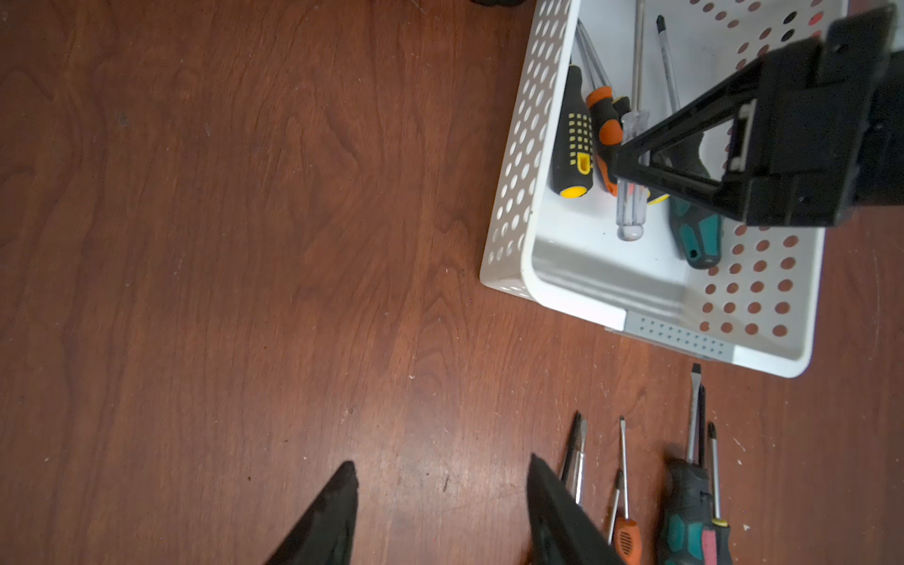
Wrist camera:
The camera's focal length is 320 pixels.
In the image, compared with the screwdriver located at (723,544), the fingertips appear higher.
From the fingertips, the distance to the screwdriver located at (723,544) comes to 321 mm.
